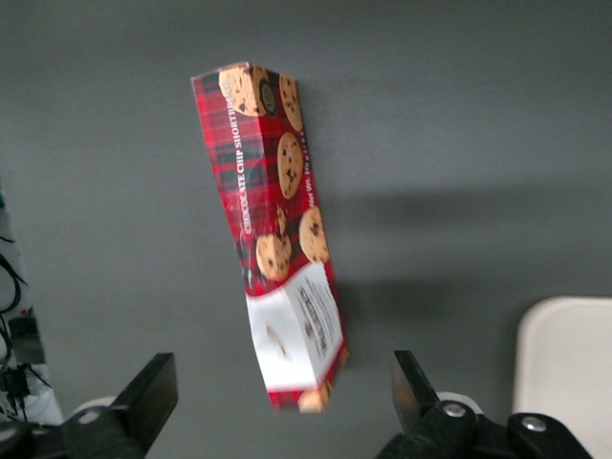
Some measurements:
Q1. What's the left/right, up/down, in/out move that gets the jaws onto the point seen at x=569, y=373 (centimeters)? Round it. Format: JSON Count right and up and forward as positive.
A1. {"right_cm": 24, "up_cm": -9, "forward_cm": 14}

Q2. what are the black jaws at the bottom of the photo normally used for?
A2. gripping and picking things up

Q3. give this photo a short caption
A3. shortbread box between gripper jaws

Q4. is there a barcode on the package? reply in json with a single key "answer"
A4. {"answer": "yes"}

